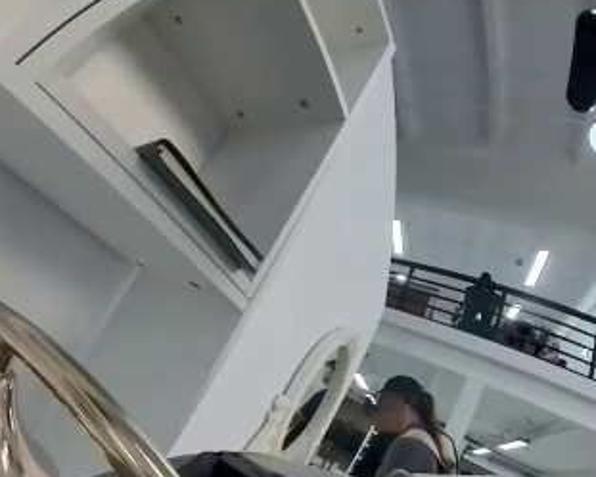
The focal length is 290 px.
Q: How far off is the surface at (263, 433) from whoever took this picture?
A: ~89.2 cm
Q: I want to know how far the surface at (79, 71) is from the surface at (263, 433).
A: ~113.0 cm
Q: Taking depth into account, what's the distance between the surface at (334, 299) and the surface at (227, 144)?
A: ~84.9 cm
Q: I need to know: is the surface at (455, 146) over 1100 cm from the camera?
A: no
